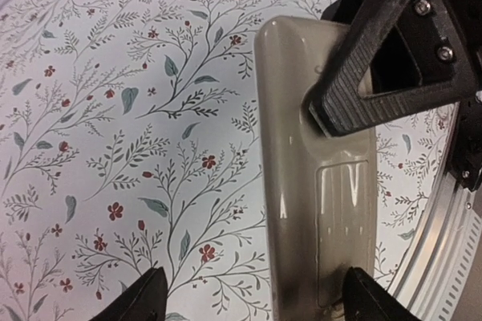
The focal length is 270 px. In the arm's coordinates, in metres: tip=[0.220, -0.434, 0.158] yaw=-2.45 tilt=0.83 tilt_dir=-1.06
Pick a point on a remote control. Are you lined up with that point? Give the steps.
Remote control: at (317, 188)
Where the gripper would land if it went straight down: (223, 263)
Error right in the image ≈ 0.017 m
Error up in the image ≈ 0.034 m
Image right, in the arm's axes = (cos(yaw), sin(yaw)) = (cos(-2.45), sin(-2.45)) = (-0.770, -0.638)
Image up, in the arm's axes = (-sin(yaw), cos(yaw)) = (0.638, -0.770)
Move = error right × image right + error up × image up = 0.017 × (-0.770, -0.638) + 0.034 × (0.638, -0.770) = (0.009, -0.037) m
Goal = tip + move = (0.220, -0.434) + (0.009, -0.037) = (0.229, -0.471) m
Length of the move = √(0.009² + (-0.037)²) = 0.038 m
Lined up (within 0.02 m)? 0.038 ≥ 0.02, so no
